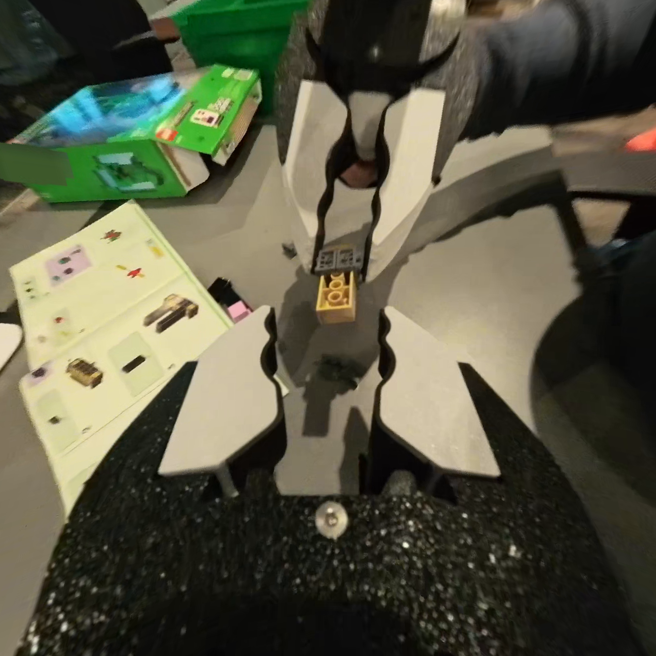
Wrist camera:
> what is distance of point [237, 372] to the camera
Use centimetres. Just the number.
8.7
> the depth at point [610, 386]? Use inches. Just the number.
7.5
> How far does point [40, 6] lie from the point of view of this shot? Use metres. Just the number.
0.772
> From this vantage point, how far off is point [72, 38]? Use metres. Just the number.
0.823
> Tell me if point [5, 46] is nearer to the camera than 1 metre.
No
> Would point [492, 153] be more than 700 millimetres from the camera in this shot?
No
